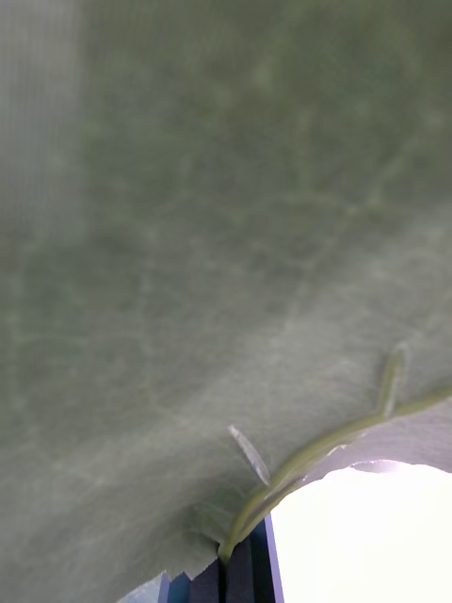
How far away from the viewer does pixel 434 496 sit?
0.283m
